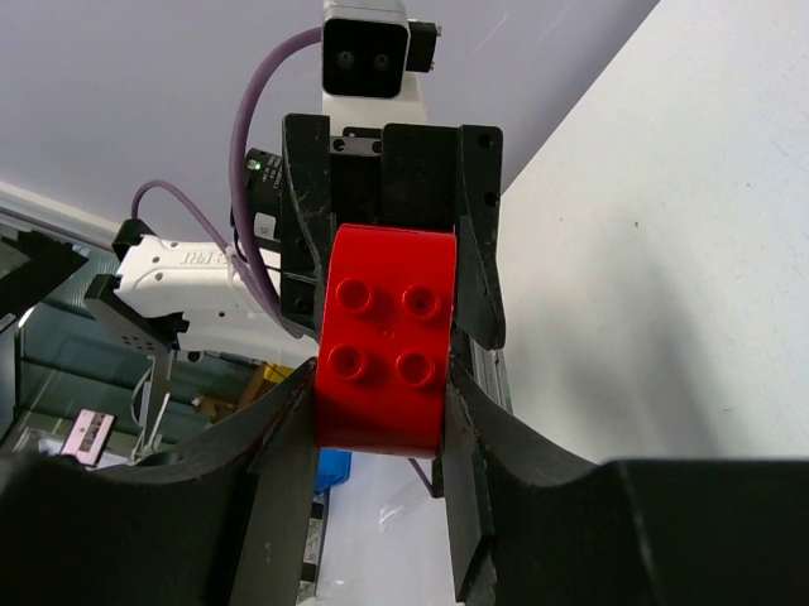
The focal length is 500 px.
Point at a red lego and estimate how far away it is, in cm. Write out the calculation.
Location: (381, 381)
Opposite edges: (374, 451), (395, 229)
Apparent size = sqrt((395 - 374)^2 + (451 - 229)^2) = 223 px
Physical size: about 5.8 cm
Distance = focal length * physical size / apparent size = 500 * 5.8 / 223 = 13.0 cm
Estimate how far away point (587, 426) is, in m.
0.429
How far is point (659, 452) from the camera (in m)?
0.358
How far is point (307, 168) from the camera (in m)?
0.228
